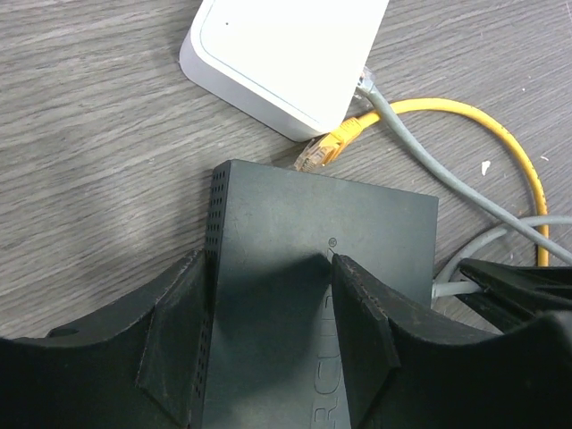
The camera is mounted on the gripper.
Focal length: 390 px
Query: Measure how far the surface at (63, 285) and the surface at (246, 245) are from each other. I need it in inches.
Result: 2.6 in
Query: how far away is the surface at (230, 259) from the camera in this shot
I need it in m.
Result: 0.135 m
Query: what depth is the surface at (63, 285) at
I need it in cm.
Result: 13.4 cm
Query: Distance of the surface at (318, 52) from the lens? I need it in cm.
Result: 15.5 cm
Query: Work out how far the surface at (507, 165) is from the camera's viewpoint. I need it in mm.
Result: 254 mm
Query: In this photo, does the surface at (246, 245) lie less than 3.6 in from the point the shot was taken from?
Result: No
